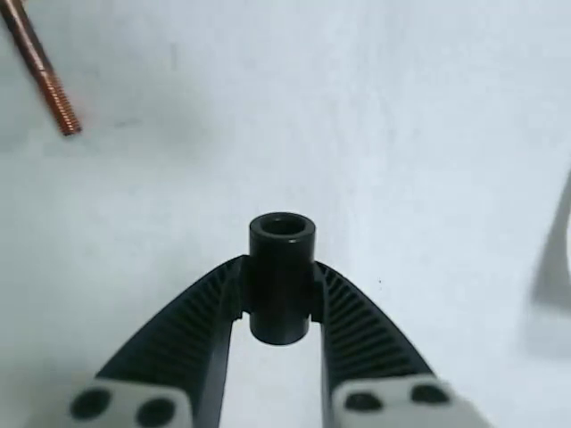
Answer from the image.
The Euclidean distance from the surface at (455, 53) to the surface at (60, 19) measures 18 cm.
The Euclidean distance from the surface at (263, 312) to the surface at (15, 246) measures 15 cm.
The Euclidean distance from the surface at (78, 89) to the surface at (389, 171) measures 15 cm.
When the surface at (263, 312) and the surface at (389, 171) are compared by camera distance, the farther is the surface at (389, 171).
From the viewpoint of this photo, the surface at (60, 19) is 18 cm away.
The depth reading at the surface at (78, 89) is 19 cm.
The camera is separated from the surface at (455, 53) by 19 cm.
